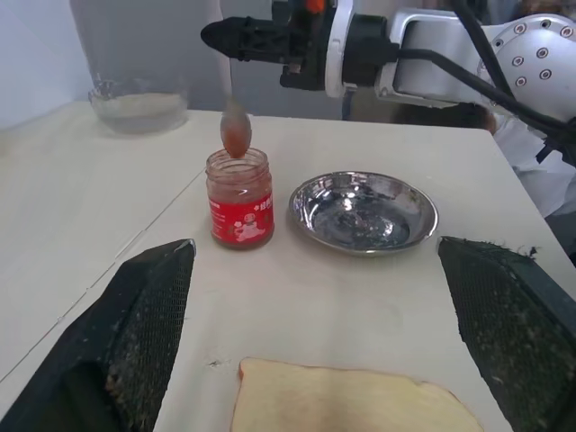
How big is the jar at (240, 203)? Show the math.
Real size ≈ 7.9 cm
Opposite edges: (237, 158), (243, 247)
Size in pixels = sqrt((243 - 237)^2 + (247 - 158)^2) = 89 px
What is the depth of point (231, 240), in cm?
31.5
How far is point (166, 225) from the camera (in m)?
0.364
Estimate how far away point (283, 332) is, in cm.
25.0
